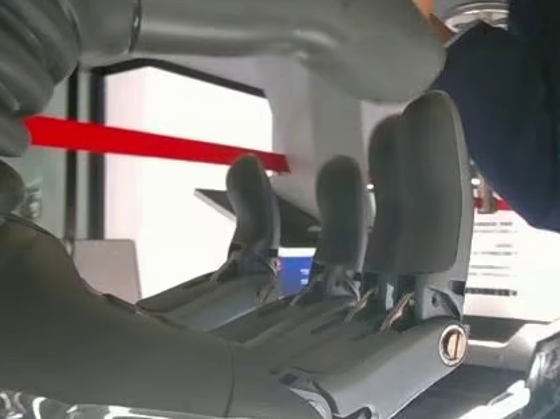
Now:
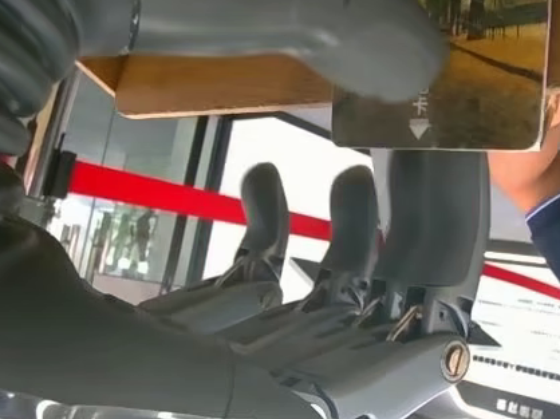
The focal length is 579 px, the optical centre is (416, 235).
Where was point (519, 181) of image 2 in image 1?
hidden
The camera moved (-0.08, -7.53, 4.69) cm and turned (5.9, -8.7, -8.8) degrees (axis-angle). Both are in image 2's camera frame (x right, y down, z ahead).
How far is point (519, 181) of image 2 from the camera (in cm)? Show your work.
Match in image 1: hidden, so can't triangulate
Depth: about 55.4 cm
